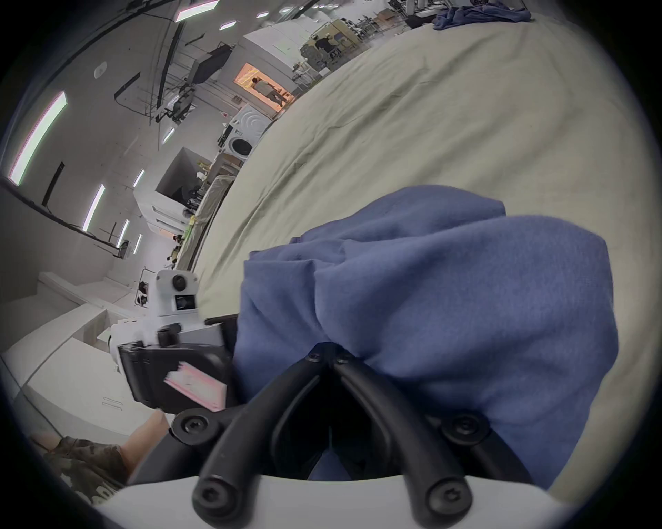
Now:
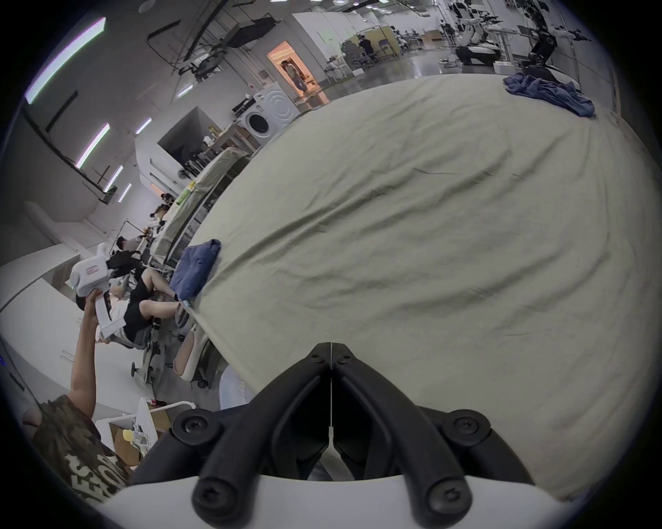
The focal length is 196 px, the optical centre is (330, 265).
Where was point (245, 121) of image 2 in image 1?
[229, 148]
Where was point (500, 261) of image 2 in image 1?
[409, 165]
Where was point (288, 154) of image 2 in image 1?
[254, 164]
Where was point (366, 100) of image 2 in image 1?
[314, 92]
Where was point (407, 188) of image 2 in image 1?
[322, 148]
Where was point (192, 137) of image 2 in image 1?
[188, 177]
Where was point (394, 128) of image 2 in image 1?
[326, 104]
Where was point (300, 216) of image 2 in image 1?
[251, 211]
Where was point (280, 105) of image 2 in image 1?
[257, 124]
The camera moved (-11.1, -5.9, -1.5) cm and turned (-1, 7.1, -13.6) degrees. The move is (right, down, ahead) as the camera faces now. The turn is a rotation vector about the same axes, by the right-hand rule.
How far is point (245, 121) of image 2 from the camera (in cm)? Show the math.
Same point in image 1: (229, 148)
Lens distortion: too large to triangulate
Depth ≈ 220.3 cm
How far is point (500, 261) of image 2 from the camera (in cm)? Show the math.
Same point in image 1: (409, 165)
Lens distortion: too large to triangulate
Depth ≈ 14.8 cm
